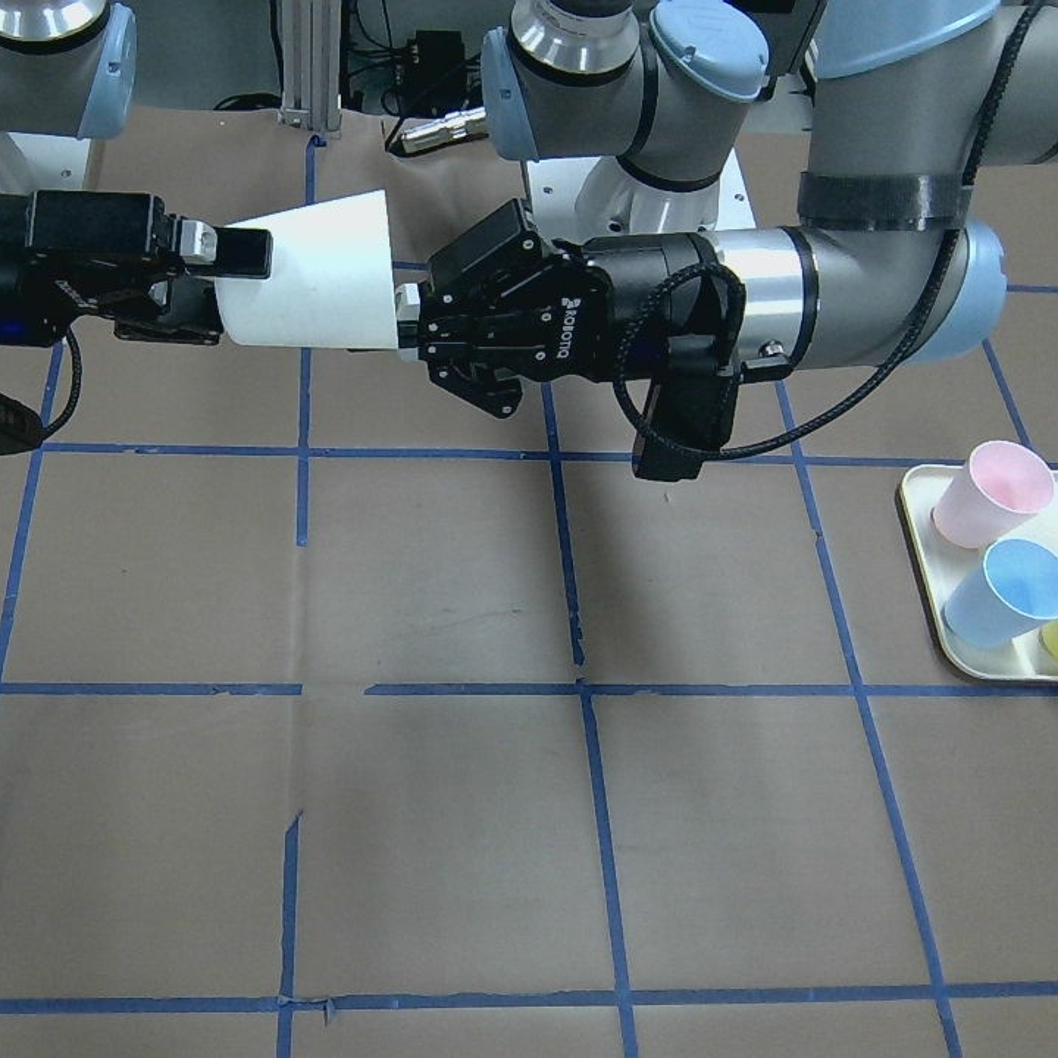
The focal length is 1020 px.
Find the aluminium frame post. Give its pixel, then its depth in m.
(309, 30), 1.092 m
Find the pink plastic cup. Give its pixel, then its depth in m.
(1001, 484), 0.934 m
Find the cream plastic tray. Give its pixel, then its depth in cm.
(938, 562), 93.6 cm
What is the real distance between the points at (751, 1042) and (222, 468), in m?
0.634
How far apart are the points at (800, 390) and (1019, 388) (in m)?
0.228
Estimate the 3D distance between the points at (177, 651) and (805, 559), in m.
0.572
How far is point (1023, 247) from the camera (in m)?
1.156
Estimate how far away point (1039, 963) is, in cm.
77.1
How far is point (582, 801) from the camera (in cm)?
81.5
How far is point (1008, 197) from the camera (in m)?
1.189
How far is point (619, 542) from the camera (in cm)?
93.9
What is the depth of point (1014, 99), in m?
0.482
